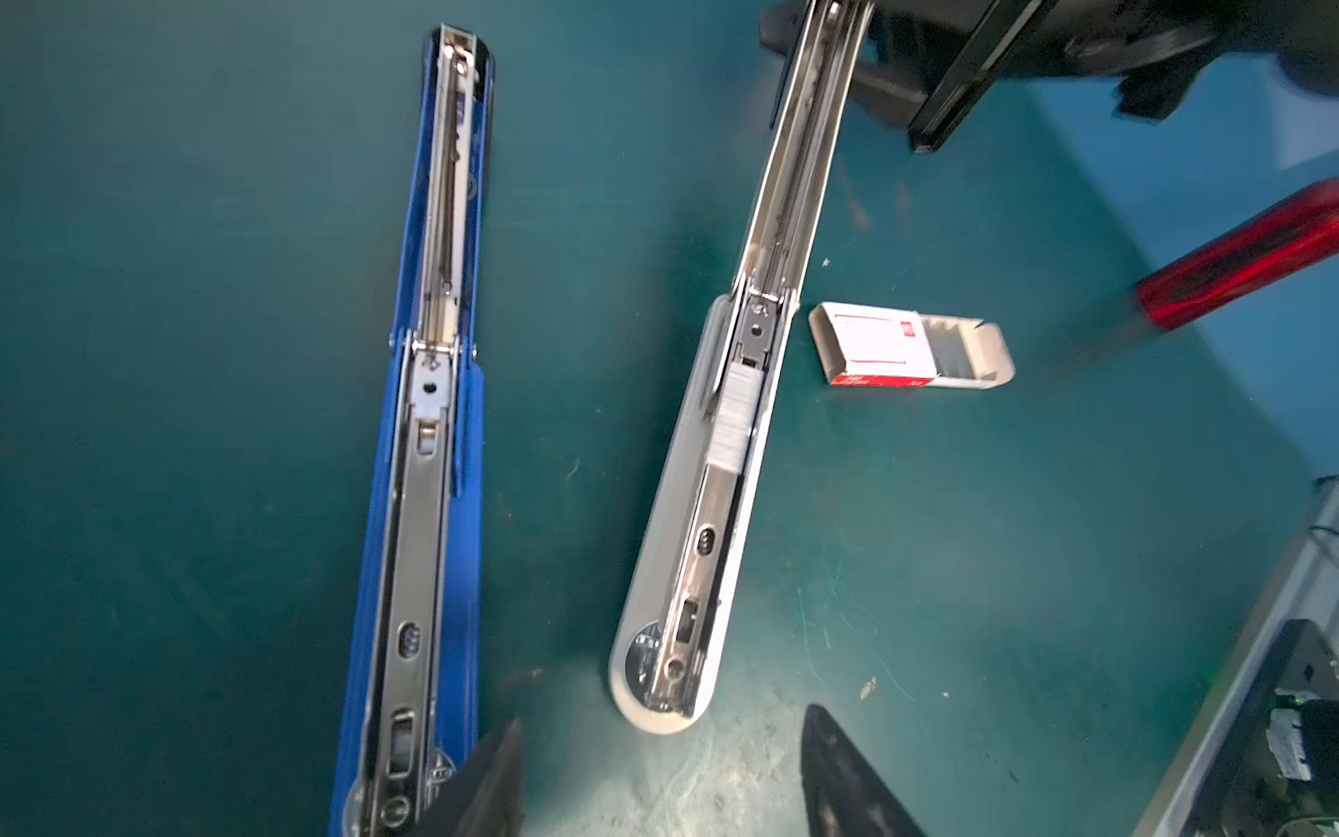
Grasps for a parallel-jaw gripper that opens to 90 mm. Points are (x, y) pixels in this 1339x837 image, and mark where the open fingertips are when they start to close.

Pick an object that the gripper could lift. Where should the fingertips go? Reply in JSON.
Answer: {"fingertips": [[900, 301], [935, 405]]}

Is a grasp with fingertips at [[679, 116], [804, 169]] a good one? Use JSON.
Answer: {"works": false, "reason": "off_balance"}

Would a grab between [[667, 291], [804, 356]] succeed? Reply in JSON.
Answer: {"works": true}

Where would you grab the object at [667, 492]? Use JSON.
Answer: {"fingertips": [[666, 348], [782, 392]]}

